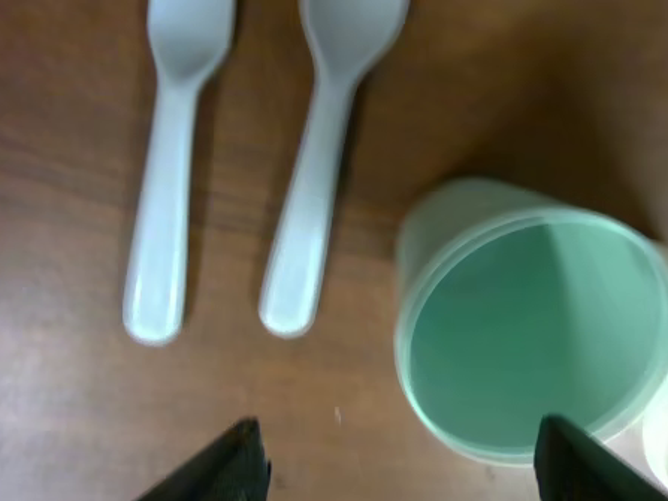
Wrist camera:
The teal cup near [540, 328] sits, compared with the spoon near [353, 27], to the right in the photo.
The way the teal cup near [540, 328] must go, vertically in the frame, to land at the spoon near [353, 27] is up.
